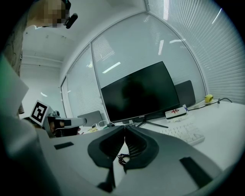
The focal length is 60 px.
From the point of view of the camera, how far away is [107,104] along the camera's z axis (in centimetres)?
54.8

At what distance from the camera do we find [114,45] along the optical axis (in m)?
0.670

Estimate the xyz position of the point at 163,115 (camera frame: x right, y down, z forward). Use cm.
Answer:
(37.0, 16.8, 46.0)

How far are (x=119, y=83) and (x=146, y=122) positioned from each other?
43.5cm

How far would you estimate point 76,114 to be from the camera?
1153 millimetres

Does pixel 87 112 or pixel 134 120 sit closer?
pixel 134 120

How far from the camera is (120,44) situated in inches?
24.84

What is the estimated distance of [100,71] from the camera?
78.4cm

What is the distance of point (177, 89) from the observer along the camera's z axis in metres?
0.404

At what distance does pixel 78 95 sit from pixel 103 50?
0.991 m

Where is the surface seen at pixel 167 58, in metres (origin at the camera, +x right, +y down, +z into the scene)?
(0.462, -0.413, 0.445)

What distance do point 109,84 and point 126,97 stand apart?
8.21 inches

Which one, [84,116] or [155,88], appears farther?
[84,116]

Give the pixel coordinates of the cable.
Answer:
(123,156)

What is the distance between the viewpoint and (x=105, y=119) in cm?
77.7

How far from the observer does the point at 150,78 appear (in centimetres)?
40.3

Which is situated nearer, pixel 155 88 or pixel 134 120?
pixel 155 88

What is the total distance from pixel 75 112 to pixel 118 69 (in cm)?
141.6
